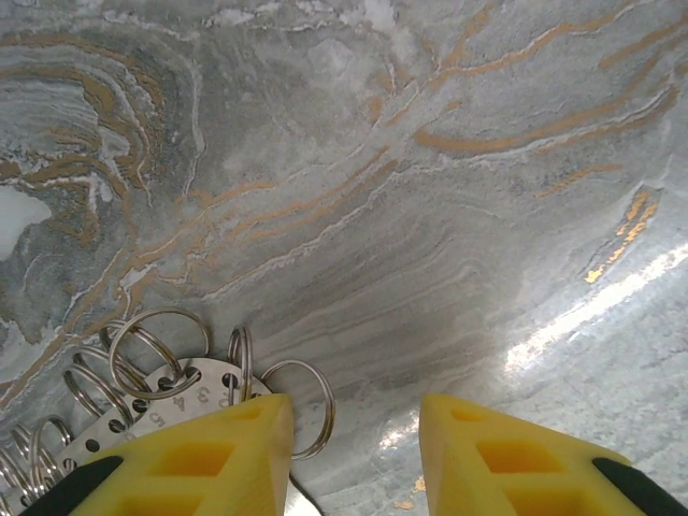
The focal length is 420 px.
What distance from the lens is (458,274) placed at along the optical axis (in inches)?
3.83

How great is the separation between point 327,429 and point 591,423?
65 mm

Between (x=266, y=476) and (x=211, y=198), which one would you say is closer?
(x=266, y=476)

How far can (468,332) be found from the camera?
0.327ft

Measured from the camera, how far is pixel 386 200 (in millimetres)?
96

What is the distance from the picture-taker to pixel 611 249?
0.092 meters

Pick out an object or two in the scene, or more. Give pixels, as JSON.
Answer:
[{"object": "keyring", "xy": [177, 388]}]

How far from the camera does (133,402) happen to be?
113 millimetres

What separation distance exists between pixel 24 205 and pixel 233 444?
86 millimetres

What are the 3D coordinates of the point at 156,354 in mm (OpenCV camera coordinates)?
(-50, 25, 110)

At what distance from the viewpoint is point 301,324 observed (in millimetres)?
104

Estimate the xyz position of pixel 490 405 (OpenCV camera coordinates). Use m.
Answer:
(0.035, 0.036, 0.103)

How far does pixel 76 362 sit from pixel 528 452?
0.113m

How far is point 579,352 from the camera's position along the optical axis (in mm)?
97

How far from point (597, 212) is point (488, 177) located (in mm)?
25

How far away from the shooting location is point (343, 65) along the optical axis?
91mm
